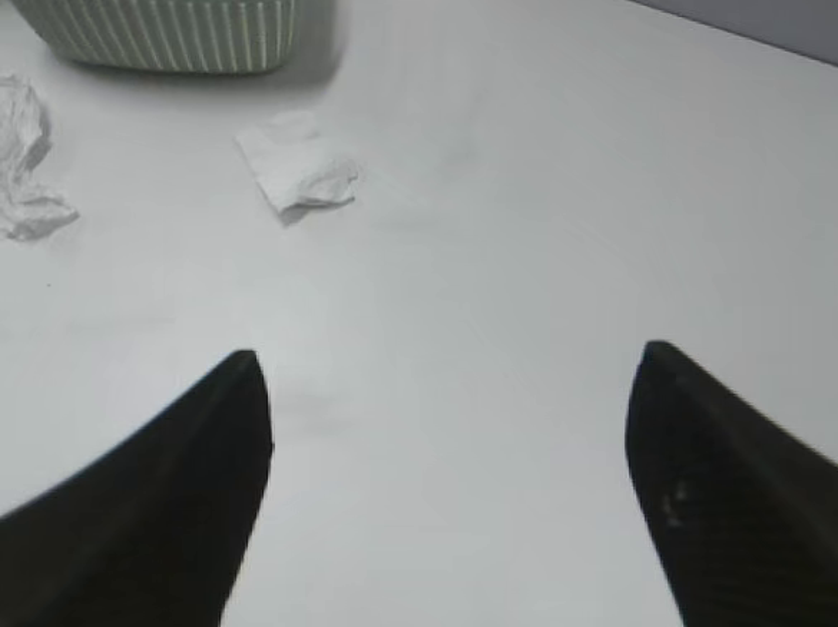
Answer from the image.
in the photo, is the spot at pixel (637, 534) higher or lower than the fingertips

Lower.

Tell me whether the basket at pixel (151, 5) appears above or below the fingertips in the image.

Above.

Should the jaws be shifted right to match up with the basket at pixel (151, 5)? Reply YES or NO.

NO.

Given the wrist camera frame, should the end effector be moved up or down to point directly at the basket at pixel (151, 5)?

Up.

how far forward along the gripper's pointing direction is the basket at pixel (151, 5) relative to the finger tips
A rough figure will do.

Approximately 38 centimetres.

